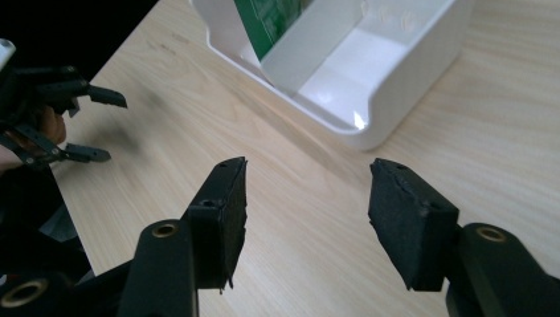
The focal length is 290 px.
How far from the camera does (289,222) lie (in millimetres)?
249

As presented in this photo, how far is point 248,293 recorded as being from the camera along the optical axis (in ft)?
0.786

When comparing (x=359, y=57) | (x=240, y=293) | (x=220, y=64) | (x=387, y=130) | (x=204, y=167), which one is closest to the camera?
(x=387, y=130)

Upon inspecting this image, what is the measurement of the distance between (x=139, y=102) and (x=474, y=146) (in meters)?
0.415

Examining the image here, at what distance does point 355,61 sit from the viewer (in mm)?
281

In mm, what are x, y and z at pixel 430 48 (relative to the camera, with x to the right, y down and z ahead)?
(96, -70, 182)

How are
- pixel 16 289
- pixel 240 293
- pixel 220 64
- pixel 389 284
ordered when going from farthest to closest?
pixel 220 64
pixel 240 293
pixel 389 284
pixel 16 289

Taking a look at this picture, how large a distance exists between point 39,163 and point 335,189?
0.308 meters

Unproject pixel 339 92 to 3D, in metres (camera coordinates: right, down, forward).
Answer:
(0.057, -0.063, 0.275)

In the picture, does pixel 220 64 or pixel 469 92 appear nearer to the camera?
pixel 469 92

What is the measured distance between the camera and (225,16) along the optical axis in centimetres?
31.7

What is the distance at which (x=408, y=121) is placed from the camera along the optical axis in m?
0.237

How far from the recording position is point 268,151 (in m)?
0.287

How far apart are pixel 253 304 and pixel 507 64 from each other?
0.276 m

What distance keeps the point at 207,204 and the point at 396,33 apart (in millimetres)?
268

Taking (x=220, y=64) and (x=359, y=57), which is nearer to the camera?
(x=359, y=57)

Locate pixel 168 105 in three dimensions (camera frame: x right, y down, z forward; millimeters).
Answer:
(-150, -71, 386)

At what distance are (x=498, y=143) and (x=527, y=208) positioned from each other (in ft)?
0.155

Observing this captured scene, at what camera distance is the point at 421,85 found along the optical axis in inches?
8.41

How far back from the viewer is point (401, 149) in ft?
0.758

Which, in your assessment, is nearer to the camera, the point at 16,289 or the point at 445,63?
the point at 16,289

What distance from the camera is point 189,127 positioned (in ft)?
1.150

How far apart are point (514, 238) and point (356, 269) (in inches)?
6.29
